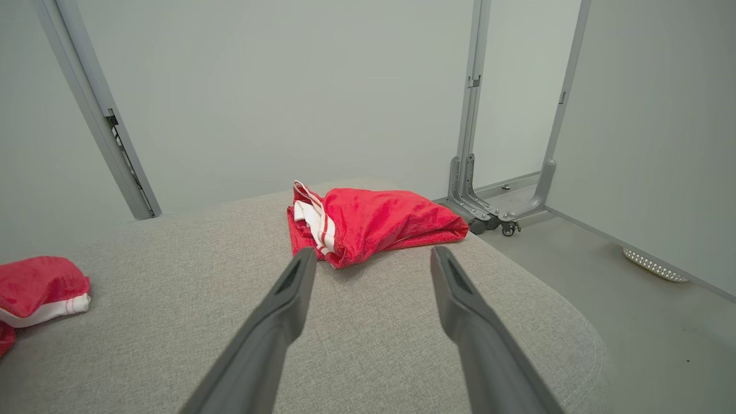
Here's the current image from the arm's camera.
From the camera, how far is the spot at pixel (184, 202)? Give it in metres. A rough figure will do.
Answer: 0.76 metres.
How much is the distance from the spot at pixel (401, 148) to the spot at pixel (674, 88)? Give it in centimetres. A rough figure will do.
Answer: 69 centimetres.
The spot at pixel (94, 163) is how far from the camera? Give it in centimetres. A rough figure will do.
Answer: 64 centimetres.
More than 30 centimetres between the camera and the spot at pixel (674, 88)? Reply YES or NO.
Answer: YES.
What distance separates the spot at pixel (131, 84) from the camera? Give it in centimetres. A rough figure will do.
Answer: 62 centimetres.
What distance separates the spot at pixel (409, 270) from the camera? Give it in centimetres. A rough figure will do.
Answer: 31 centimetres.
